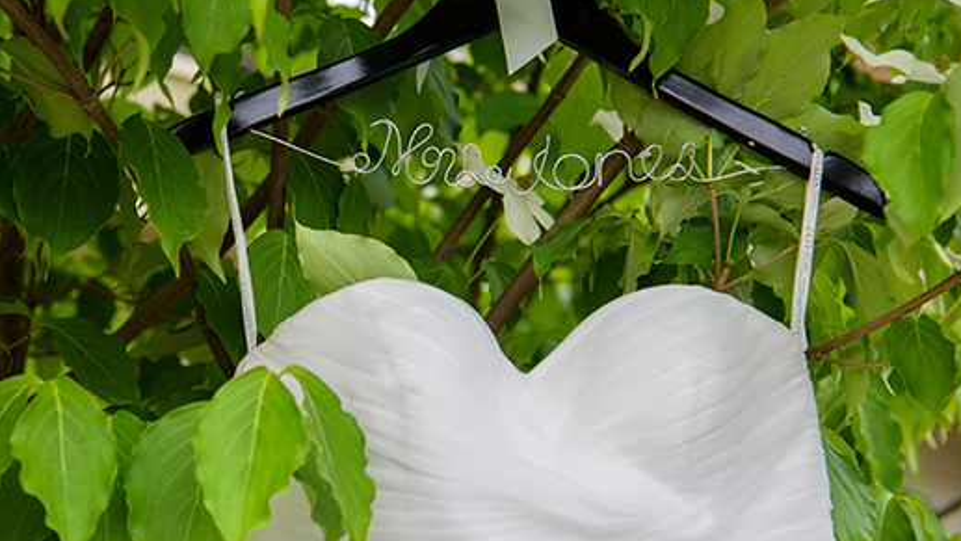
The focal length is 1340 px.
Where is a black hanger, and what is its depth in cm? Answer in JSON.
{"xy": [579, 34], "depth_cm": 84.6}
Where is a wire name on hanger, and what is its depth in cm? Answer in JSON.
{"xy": [476, 170], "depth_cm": 88.8}
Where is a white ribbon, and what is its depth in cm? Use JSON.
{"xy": [240, 246], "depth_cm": 81.4}
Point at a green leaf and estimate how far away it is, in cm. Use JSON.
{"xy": [67, 461], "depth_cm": 65.3}
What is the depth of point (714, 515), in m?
0.79
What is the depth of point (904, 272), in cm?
84.6
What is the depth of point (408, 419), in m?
0.77
